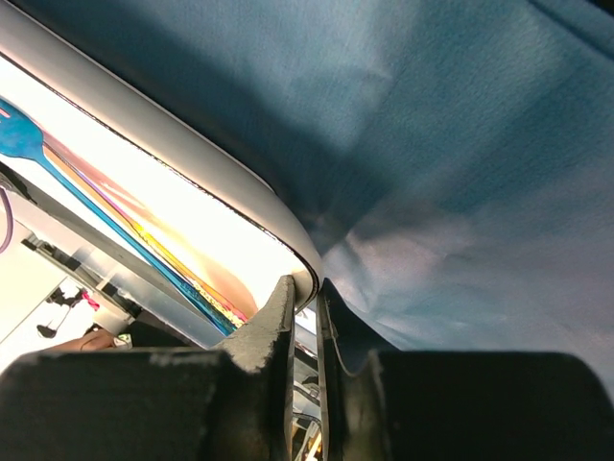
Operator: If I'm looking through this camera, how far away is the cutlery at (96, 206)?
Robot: 21.5 cm
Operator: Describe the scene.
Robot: Dark gripper fingers are at the edge of a white container with a blue fork and other colourful, slender shapes inside. Blue fabric with soft shadows fills much of the view. A cluttered background is visible at the lower left.
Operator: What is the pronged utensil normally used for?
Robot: It is a fork, used for picking up and eating food.
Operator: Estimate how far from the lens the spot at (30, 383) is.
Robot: 3.2 cm
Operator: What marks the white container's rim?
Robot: A thin dark line along the edge.
